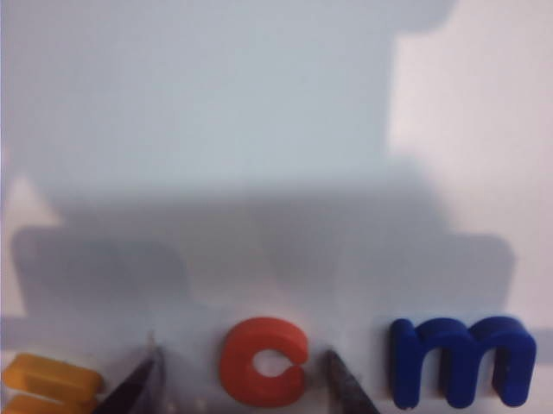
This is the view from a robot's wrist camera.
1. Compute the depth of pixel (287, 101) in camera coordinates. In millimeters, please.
approximately 81 millimeters
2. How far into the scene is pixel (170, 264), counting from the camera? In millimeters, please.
approximately 94 millimeters
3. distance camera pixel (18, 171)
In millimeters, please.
approximately 87 millimeters
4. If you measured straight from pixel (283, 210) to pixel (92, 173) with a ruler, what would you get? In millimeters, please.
approximately 43 millimeters
